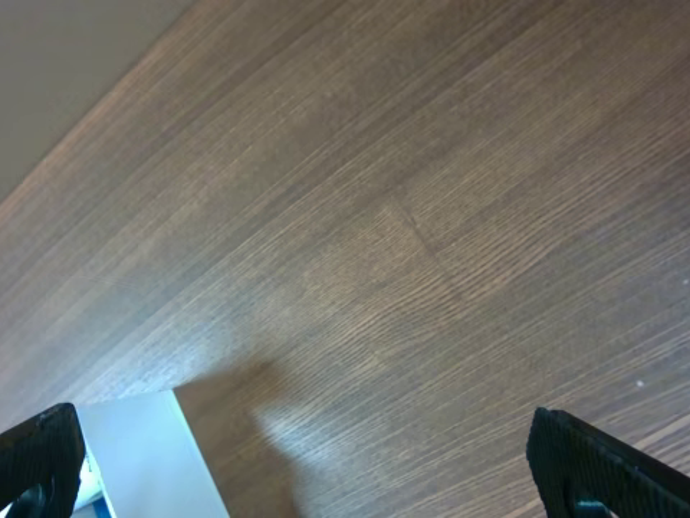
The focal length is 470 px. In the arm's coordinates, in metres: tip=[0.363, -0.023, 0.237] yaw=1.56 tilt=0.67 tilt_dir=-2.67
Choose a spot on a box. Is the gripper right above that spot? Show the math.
Box: pixel (150, 453)
Spot straight below the gripper: (442, 361)
Offset right in the picture ~ -0.201 m
Offset up in the picture ~ -0.068 m
Picture right, in the arm's axes = (cos(yaw), sin(yaw)) = (cos(1.56), sin(1.56)) = (0.011, 1.000)
Picture up, in the arm's axes = (-sin(yaw), cos(yaw)) = (-1.000, 0.011)
Move = offset right * picture right + offset up * picture up = -0.201 * (0.011, 1.000) + (-0.068) * (-1.000, 0.011) = (0.066, -0.202) m
Goal = tip + move = (0.363, -0.023) + (0.066, -0.202) = (0.429, -0.225) m
Length of the move = sqrt(0.066**2 + (-0.202)**2) = 0.213 m
Lined up (within 0.02 m)? 0.213 >= 0.02, so no
